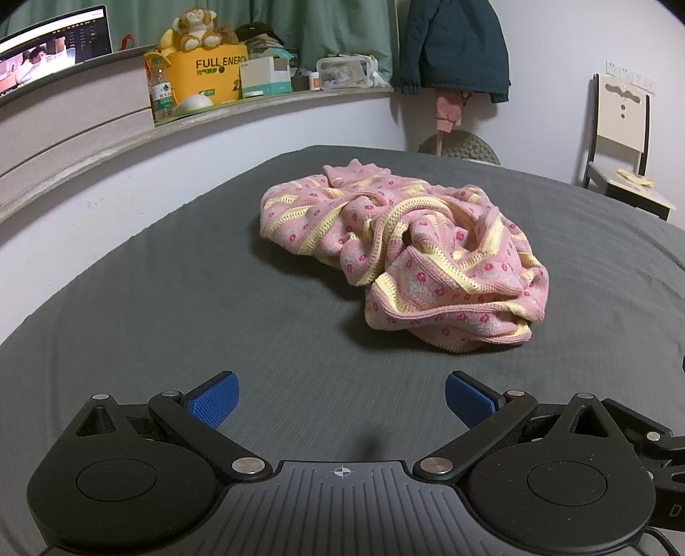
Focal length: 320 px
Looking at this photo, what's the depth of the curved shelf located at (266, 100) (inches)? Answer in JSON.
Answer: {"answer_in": 23.0}
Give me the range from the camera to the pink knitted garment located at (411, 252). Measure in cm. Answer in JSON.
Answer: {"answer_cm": 21.8}
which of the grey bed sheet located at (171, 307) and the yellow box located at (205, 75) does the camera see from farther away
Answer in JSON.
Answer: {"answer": "yellow box"}
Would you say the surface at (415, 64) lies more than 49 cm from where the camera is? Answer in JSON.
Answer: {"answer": true}
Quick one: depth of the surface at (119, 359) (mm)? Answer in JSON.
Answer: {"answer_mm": 235}
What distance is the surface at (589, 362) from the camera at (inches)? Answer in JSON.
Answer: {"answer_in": 8.3}
